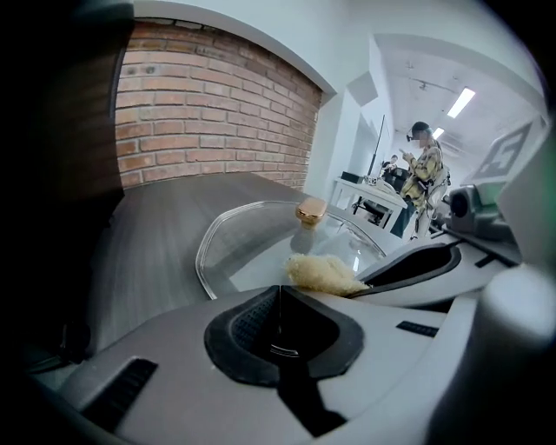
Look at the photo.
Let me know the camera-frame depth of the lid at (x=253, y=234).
About 21.8 cm from the camera.
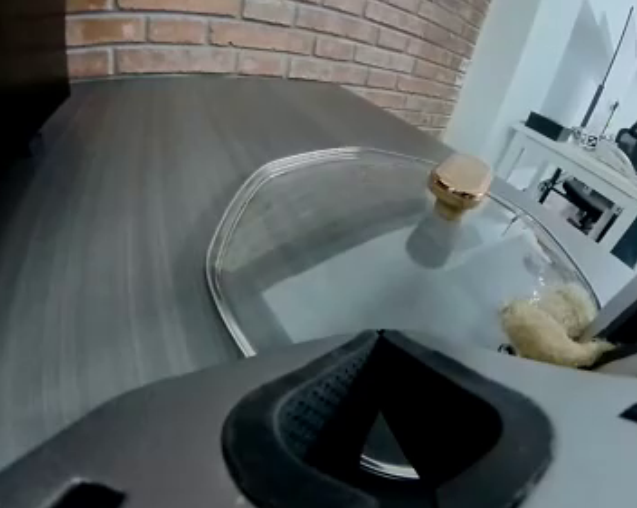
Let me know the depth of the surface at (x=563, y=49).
About 63.9 cm from the camera.
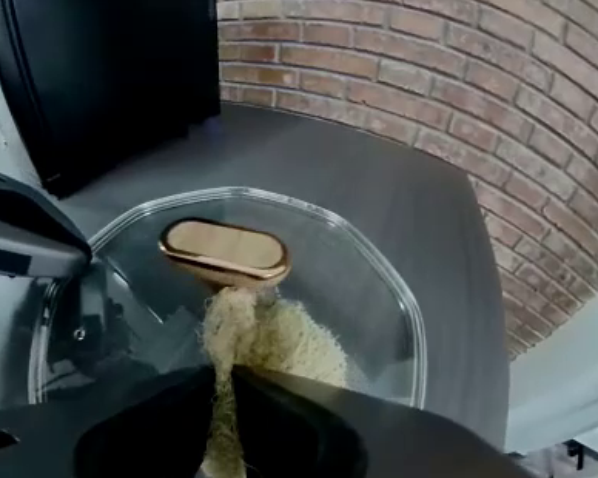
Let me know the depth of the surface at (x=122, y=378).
About 10.9 cm from the camera.
